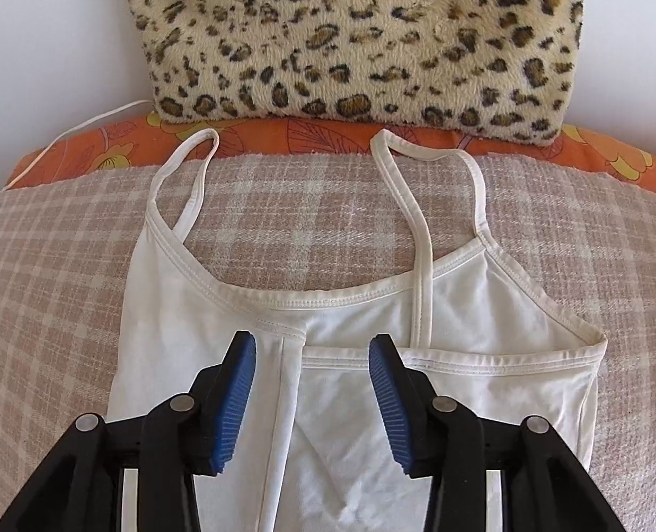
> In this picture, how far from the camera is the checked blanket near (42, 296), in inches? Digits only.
7.6
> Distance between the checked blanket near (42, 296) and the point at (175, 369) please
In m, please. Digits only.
0.165
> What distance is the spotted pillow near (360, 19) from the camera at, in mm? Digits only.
174
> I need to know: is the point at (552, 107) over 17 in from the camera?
no
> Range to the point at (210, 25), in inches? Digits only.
7.5
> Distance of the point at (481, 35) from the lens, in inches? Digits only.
6.3
